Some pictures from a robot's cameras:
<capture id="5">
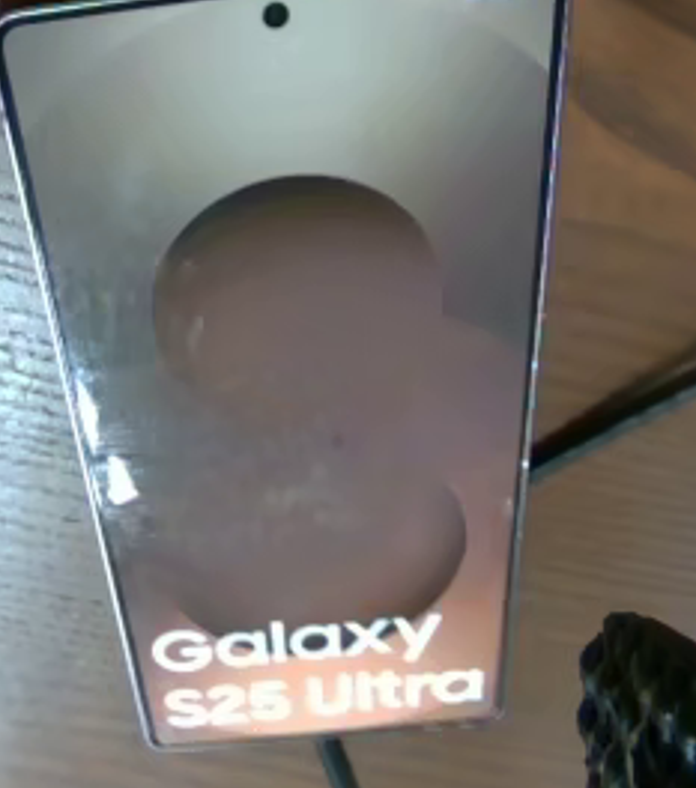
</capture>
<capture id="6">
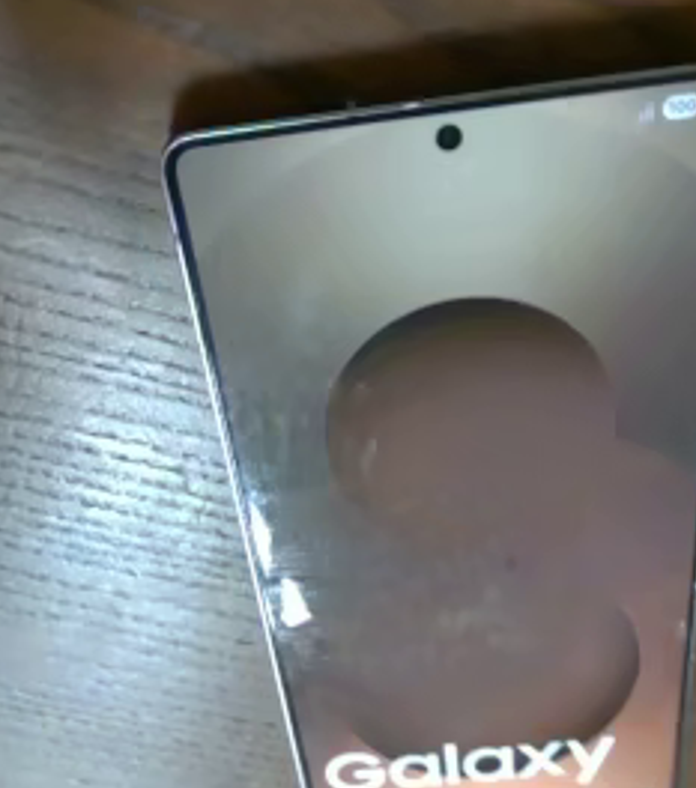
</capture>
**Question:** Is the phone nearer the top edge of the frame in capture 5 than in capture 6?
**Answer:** yes

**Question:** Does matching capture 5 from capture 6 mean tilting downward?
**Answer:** yes

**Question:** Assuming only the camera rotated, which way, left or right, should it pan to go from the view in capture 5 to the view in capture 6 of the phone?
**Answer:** left

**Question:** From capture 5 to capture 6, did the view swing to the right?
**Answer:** no

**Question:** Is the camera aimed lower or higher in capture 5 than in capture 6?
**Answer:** lower

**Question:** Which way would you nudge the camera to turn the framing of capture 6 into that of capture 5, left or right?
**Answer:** right

